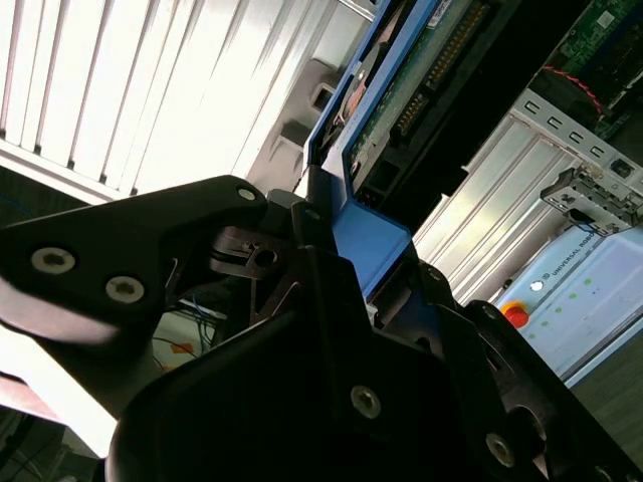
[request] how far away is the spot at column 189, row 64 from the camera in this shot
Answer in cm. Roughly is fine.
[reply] That's 43 centimetres.
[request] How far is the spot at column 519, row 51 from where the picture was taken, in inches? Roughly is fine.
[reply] 4 inches from the camera.
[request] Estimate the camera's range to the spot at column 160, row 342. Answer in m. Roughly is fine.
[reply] I'd estimate 1.58 metres.
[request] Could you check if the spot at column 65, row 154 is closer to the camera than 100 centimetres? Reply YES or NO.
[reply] YES
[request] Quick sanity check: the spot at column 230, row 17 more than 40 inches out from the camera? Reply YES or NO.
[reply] NO
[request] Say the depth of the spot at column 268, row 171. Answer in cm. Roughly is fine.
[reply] It's roughly 48 centimetres from the lens.
